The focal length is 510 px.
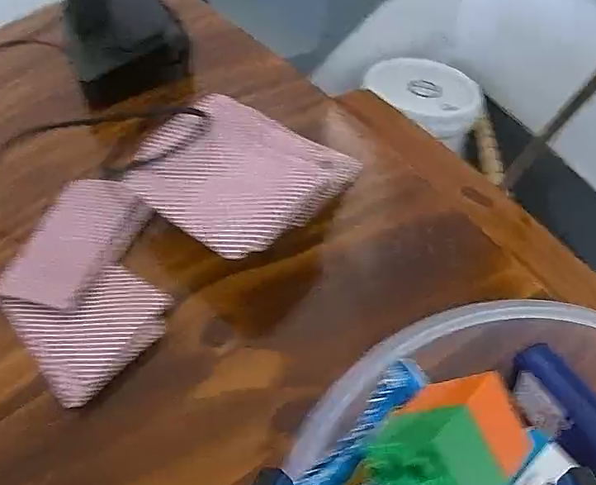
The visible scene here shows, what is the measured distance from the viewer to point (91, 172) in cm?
32.8

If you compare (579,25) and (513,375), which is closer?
(513,375)

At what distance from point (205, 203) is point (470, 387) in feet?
0.520

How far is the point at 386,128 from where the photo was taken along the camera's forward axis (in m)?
0.864

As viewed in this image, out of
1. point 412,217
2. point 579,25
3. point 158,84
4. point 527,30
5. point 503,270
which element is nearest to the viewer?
point 503,270

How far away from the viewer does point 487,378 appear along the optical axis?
0.470 feet

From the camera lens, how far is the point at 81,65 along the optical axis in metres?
0.376

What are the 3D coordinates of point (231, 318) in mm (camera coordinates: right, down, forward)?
(-33, 36, 244)

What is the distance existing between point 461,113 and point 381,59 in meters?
0.301

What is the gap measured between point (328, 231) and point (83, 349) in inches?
5.64

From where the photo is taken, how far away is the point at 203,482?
7.50 inches

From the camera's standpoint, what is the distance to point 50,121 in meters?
0.380

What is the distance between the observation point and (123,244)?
0.276m

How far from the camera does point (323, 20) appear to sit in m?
1.153

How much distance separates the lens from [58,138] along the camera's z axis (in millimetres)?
361

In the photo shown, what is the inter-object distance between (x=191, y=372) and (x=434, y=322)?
0.368 ft

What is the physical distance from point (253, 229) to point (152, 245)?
0.253 feet

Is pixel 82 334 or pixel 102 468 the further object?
pixel 82 334

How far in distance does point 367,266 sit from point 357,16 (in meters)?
1.088

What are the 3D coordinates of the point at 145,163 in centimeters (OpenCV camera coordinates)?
(-8.5, -4.6, 27.2)

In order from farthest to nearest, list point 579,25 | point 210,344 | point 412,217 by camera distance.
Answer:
point 579,25, point 412,217, point 210,344

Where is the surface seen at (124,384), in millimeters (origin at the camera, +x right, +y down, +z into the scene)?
(-84, 61, 222)
